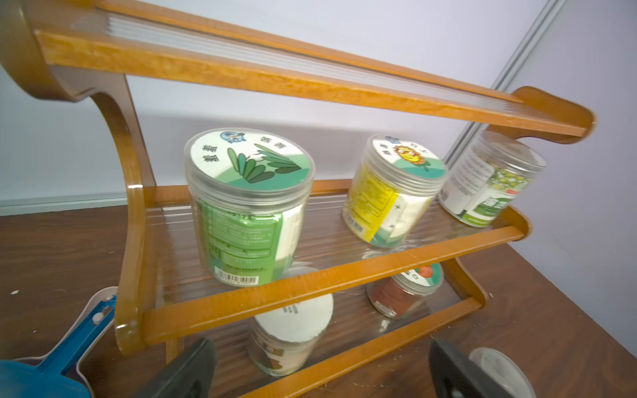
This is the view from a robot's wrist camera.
Relative to the camera, the surface at (538,190) sits at a depth of fifty-seven centimetres.
Looking through the camera, the surface at (529,308) is about forty-five centimetres away.
Comparing the surface at (360,323) with the surface at (207,319), the object at greater depth is the surface at (360,323).
The estimated depth of the surface at (333,222) from the camera is twenty-five centimetres.
From the lens, the surface at (445,322) is about thirty-six centimetres away.
From the lens, the surface at (133,279) is about fourteen centimetres away.
